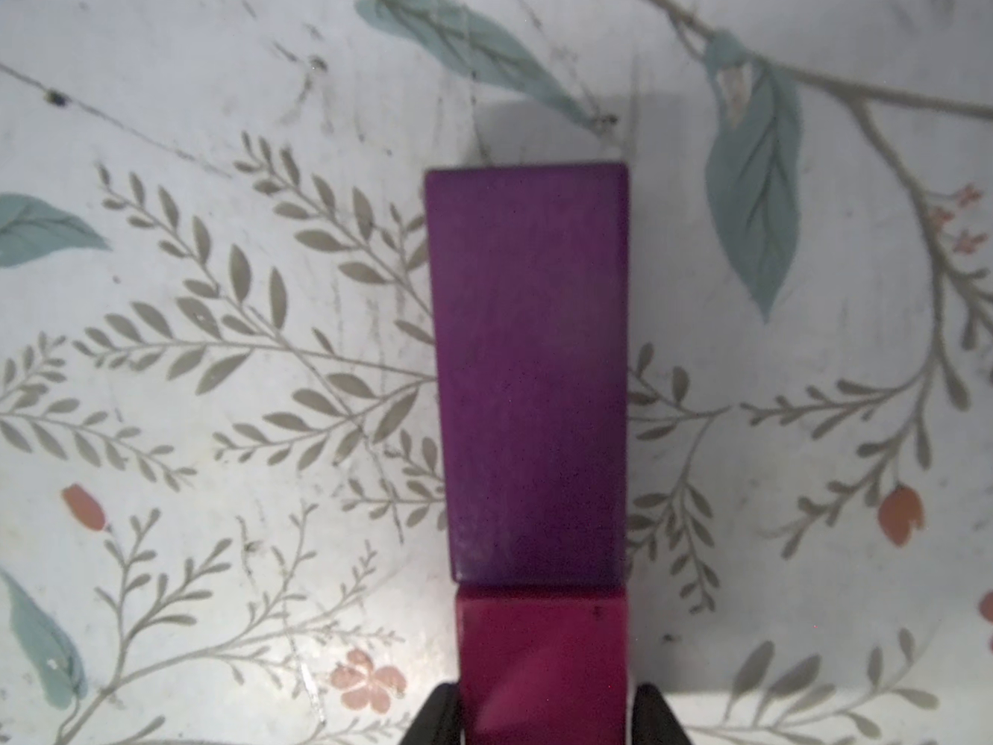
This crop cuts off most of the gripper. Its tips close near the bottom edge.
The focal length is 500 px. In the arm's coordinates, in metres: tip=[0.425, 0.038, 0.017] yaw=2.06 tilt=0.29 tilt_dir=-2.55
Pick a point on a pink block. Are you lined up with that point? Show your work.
Pink block: pixel (544, 647)
Where the gripper would land: (553, 714)
Error right in the image ≈ -0.001 m
Error up in the image ≈ 0.019 m
Image right, in the arm's axes = (cos(yaw), sin(yaw)) = (cos(2.06), sin(2.06)) = (-0.470, 0.883)
Image up, in the arm's axes = (-sin(yaw), cos(yaw)) = (-0.883, -0.470)
Move = error right × image right + error up × image up = -0.001 × (-0.470, 0.883) + 0.019 × (-0.883, -0.470) = (-0.016, -0.010) m
Goal = tip + move = (0.425, 0.038) + (-0.016, -0.010) = (0.409, 0.028) m
Length of the move = √((-0.016)² + (-0.010)²) = 0.019 m
Lined up (within 0.02 m)? 0.019 < 0.02, so yes
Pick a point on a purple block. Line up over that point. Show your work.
Purple block: pixel (530, 378)
Where the gripper would land: (553, 714)
Error right in the image ≈ -0.004 m
Error up in the image ≈ 0.061 m
Image right, in the arm's axes = (cos(yaw), sin(yaw)) = (cos(2.06), sin(2.06)) = (-0.470, 0.883)
Image up, in the arm's axes = (-sin(yaw), cos(yaw)) = (-0.883, -0.470)
Move = error right × image right + error up × image up = -0.004 × (-0.470, 0.883) + 0.061 × (-0.883, -0.470) = (-0.052, -0.032) m
Goal = tip + move = (0.425, 0.038) + (-0.052, -0.032) = (0.373, 0.006) m
Length of the move = √((-0.052)² + (-0.032)²) = 0.061 m
Lined up before moving (within 0.02 m)? 0.061 ≥ 0.02, so no
